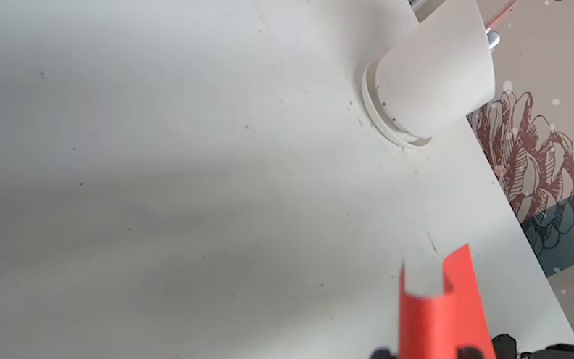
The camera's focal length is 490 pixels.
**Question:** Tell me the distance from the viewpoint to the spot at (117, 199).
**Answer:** It's roughly 36.9 cm from the lens.

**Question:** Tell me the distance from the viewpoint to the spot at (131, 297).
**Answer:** It's roughly 34.8 cm from the lens.

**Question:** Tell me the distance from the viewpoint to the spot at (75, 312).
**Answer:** It's roughly 33.0 cm from the lens.

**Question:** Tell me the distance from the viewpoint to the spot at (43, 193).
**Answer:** It's roughly 34.7 cm from the lens.

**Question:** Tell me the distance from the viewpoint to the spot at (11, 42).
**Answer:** It's roughly 37.3 cm from the lens.

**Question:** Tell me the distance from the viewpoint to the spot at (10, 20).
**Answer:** It's roughly 37.9 cm from the lens.

